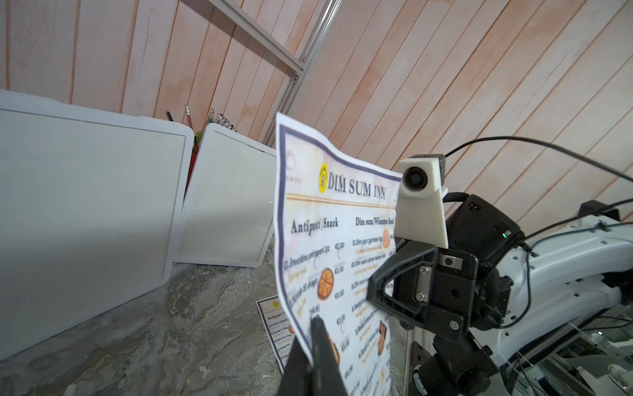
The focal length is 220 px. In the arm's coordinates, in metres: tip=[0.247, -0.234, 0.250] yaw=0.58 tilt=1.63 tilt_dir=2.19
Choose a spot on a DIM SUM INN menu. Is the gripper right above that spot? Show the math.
DIM SUM INN menu: pixel (337, 194)
Going straight down, the gripper lands at: (311, 328)
Error right in the picture: about -0.010 m, ignoring height (the point only appears right of the landing spot because of the viewpoint)
Error up in the picture: about 0.032 m
Picture right, in the arm's axes = (cos(yaw), sin(yaw)) = (cos(0.58), sin(0.58)) = (0.836, 0.548)
Picture up, in the arm's axes = (-sin(yaw), cos(yaw)) = (-0.548, 0.836)
Move = error right * picture right + error up * picture up = -0.010 * (0.836, 0.548) + 0.032 * (-0.548, 0.836) = (-0.026, 0.021) m
Goal = tip + move = (0.247, -0.234) + (-0.026, 0.021) = (0.221, -0.213) m
Distance to move = sqrt((-0.026)^2 + 0.021^2) = 0.033 m
Lined up (within 0.02 m)? 0.033 >= 0.02, so no
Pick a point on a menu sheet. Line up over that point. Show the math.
Menu sheet: pixel (280, 332)
Going straight down, the gripper lands at: (311, 328)
Error right in the picture: about 0.068 m, ignoring height (the point only appears left of the landing spot because of the viewpoint)
Error up in the picture: about 0.187 m
Picture right, in the arm's axes = (cos(yaw), sin(yaw)) = (cos(0.58), sin(0.58)) = (0.836, 0.548)
Picture up, in the arm's axes = (-sin(yaw), cos(yaw)) = (-0.548, 0.836)
Move = error right * picture right + error up * picture up = 0.068 * (0.836, 0.548) + 0.187 * (-0.548, 0.836) = (-0.046, 0.194) m
Goal = tip + move = (0.247, -0.234) + (-0.046, 0.194) = (0.201, -0.040) m
Distance to move = sqrt((-0.046)^2 + 0.194^2) = 0.199 m
Lined up before moving (within 0.02 m)? 0.199 >= 0.02, so no
